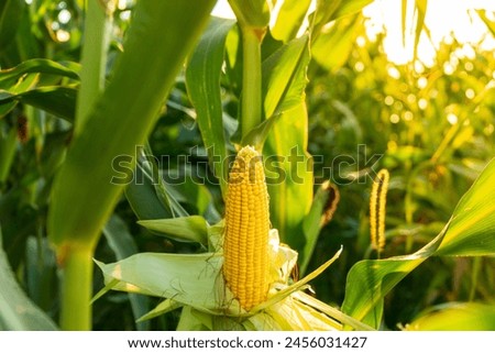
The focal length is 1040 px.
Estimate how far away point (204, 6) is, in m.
0.785
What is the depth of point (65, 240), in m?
0.859
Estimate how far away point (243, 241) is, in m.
1.031
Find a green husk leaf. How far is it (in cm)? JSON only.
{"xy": [180, 228], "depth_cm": 111.6}
